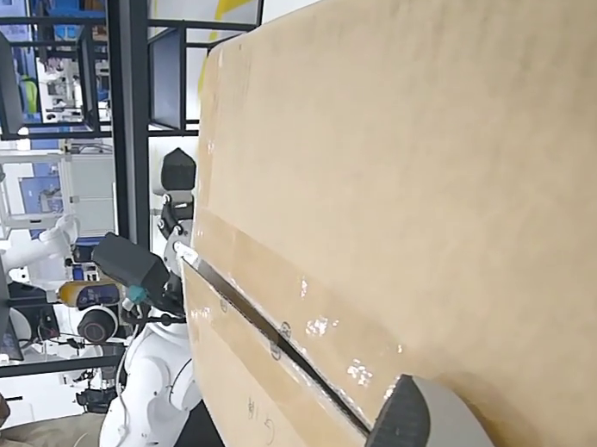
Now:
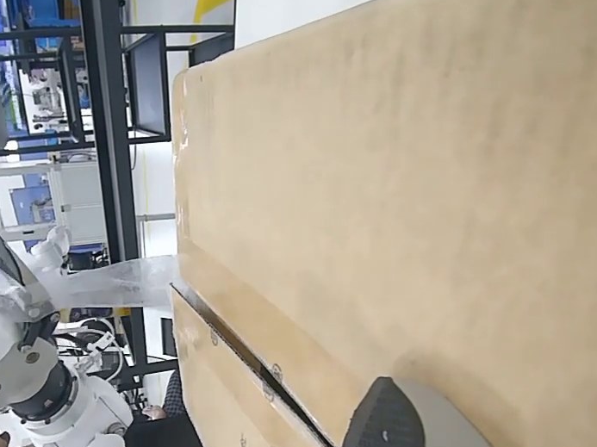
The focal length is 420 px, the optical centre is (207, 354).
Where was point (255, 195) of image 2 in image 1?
[292, 159]
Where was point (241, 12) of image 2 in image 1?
[268, 7]
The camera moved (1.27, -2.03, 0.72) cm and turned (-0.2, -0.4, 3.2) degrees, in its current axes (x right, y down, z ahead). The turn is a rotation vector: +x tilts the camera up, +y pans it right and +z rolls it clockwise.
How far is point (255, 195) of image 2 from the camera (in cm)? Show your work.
Match in image 1: (292, 159)
Lens distortion: small
Corrected for the turn = (292, 159) rotated by (0.2, 0.4, -3.2) degrees = (284, 152)
Disparity in y = 152 - 195 = -43 px
Pixels from centre = 152 - 354 = -202 px
Depth = (focal length * move down - pixels from centre * move ahead) / disparity = (420 * (-2.03) - (-202) * 0.72) / (-43) = (-852.6 - (-145.44)) / (-43) = -707.16 / (-43) = 16.4 cm
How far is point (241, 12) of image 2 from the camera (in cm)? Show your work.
Match in image 1: (268, 7)
Lens distortion: too large to triangulate
Depth ≈ 49.5 cm
